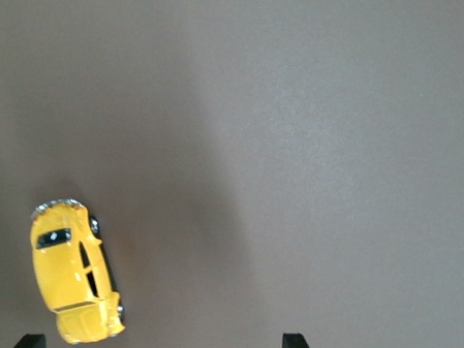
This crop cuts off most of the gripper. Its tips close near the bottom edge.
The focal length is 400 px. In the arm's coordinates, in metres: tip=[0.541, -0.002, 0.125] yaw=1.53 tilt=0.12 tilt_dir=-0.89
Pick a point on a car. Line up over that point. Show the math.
Car: pixel (76, 271)
Spot straight below the gripper: (193, 243)
Offset right in the image: about -0.077 m
Offset up in the image: about -0.010 m
Image right, in the arm's axes = (cos(yaw), sin(yaw)) = (cos(1.53), sin(1.53)) = (0.041, 0.999)
Image up, in the arm's axes = (-sin(yaw), cos(yaw)) = (-0.999, 0.041)
Move = offset right * image right + offset up * image up = -0.077 * (0.041, 0.999) + (-0.010) * (-0.999, 0.041) = (0.007, -0.077) m
Target = tip + move = (0.541, -0.002) + (0.007, -0.077) = (0.548, -0.079) m
Length of the move = sqrt(0.007^2 + (-0.077)^2) = 0.077 m
Already lined up (within 0.02 m)? 0.077 >= 0.02, so no
